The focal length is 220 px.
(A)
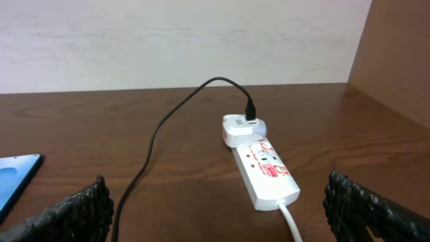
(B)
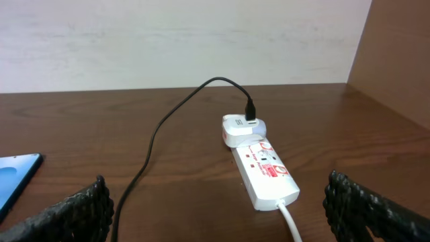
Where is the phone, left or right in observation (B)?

left

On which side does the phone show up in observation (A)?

left

